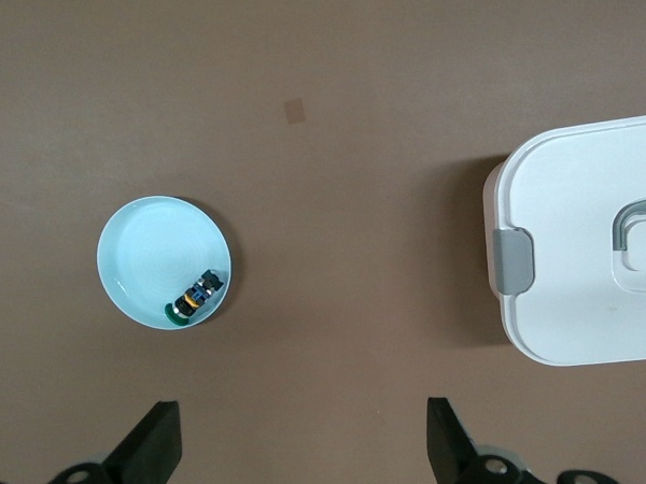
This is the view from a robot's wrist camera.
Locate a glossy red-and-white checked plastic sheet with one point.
This photo doesn't show any glossy red-and-white checked plastic sheet.

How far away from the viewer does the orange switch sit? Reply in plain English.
I can't find the orange switch in this picture.

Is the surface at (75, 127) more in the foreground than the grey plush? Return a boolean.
I can't answer that: there isn't a grey plush in the photo.

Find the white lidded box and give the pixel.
(587, 321)

